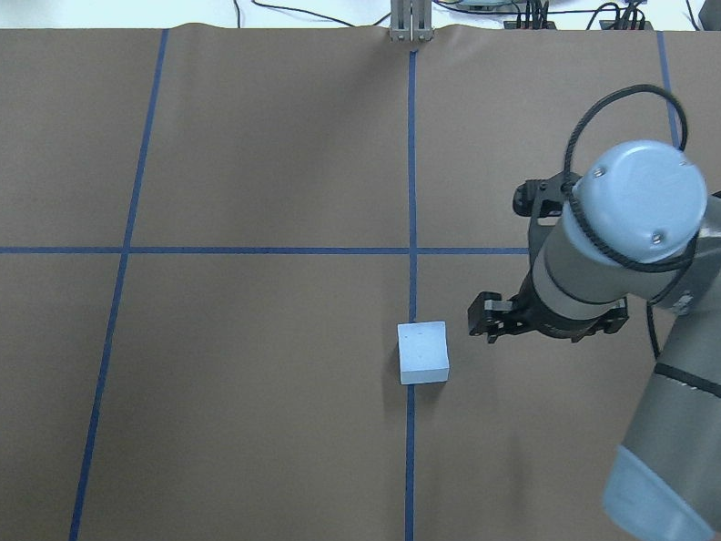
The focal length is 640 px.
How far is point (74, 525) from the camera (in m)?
0.763
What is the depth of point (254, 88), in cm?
99.5
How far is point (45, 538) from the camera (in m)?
0.759
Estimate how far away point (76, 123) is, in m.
0.974
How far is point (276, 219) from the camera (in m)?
0.918
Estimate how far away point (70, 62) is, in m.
1.017
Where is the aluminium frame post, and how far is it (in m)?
(411, 20), 0.991 m
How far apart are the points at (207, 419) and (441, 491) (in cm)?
31.2
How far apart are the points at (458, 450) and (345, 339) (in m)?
0.210
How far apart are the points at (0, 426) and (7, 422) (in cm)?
1.0
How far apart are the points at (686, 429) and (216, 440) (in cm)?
59.1
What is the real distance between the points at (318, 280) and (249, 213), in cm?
15.0
